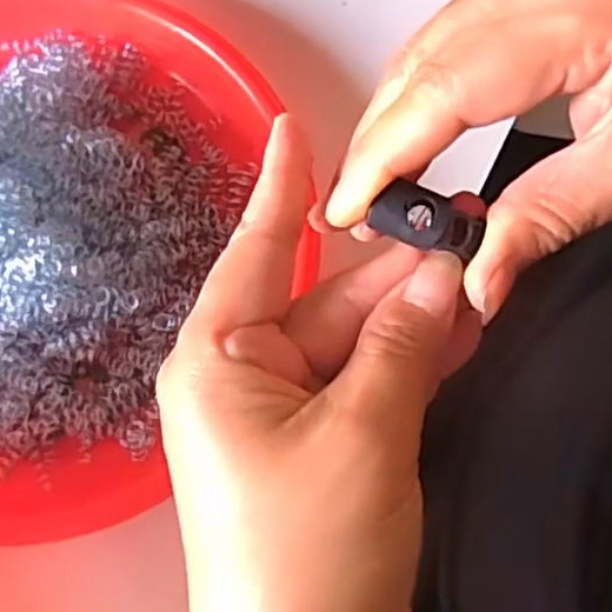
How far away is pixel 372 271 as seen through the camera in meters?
0.198

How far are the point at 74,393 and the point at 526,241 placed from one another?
0.583 feet

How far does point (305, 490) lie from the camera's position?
0.158 metres

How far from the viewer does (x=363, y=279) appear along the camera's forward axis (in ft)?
0.649

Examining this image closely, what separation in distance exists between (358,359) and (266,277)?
0.100 feet

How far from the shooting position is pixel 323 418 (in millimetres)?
169

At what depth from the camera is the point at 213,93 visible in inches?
12.55

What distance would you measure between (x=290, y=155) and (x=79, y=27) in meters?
0.177

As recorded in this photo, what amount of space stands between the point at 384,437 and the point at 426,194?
66mm

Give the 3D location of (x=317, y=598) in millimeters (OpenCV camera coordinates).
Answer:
(2, 58, 153)

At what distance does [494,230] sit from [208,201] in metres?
0.153

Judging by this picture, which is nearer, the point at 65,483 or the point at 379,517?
the point at 379,517

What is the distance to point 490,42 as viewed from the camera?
0.174 metres

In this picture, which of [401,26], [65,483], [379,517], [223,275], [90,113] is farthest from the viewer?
[401,26]

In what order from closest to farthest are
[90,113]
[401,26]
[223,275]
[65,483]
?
1. [223,275]
2. [65,483]
3. [90,113]
4. [401,26]

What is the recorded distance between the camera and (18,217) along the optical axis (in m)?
0.284

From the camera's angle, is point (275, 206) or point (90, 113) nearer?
point (275, 206)

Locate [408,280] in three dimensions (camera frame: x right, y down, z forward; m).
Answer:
(0.026, -0.007, 0.196)

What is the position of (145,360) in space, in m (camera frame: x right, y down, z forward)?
(-0.063, 0.021, 0.288)

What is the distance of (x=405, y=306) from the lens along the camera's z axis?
0.629 ft

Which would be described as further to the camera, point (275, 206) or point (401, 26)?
point (401, 26)

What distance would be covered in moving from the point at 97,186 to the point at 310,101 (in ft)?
0.347

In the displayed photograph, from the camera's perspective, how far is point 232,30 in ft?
1.115
